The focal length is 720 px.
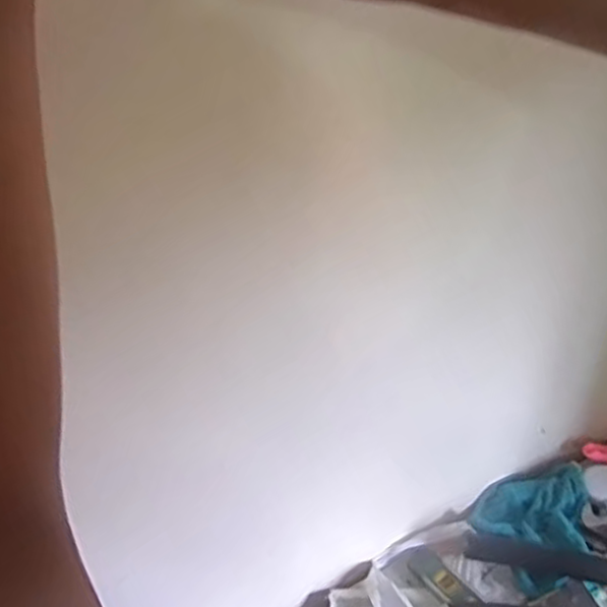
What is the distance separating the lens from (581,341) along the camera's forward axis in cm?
100.9

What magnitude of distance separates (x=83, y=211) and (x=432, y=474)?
0.596 m

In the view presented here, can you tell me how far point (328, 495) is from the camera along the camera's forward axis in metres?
1.002

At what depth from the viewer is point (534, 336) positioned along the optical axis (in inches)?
39.95

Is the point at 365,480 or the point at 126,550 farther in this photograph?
the point at 365,480

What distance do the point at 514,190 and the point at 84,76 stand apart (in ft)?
1.849

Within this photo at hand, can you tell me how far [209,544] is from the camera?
913 mm

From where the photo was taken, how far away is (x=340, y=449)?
102.0 cm

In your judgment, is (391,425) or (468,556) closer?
(468,556)

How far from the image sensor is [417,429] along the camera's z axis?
1.040 meters

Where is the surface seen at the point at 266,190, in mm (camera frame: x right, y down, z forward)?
(-49, -152, 972)

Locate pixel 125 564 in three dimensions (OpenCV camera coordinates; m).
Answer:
(-0.204, 0.301, 0.840)

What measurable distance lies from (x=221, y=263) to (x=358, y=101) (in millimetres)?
283

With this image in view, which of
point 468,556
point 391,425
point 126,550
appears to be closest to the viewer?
point 126,550

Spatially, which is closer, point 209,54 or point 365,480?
point 209,54

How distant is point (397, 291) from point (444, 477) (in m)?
0.281

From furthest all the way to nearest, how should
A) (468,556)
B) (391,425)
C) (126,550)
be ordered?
(391,425), (468,556), (126,550)

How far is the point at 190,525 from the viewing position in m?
0.909

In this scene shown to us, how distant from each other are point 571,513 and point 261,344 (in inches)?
19.57

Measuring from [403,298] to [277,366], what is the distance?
206mm

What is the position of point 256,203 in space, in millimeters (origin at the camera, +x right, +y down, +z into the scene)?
(-62, -134, 971)

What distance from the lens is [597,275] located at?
0.970 meters

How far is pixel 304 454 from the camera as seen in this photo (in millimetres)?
1005
